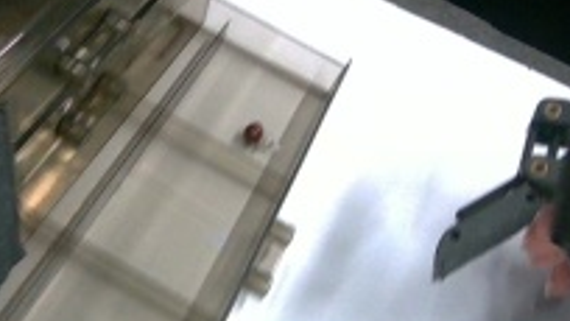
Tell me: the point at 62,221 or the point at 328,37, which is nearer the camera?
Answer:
the point at 62,221
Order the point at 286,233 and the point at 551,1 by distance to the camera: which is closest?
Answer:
The point at 286,233 is closer.
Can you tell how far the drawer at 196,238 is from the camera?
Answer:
Close to 26.3 centimeters.
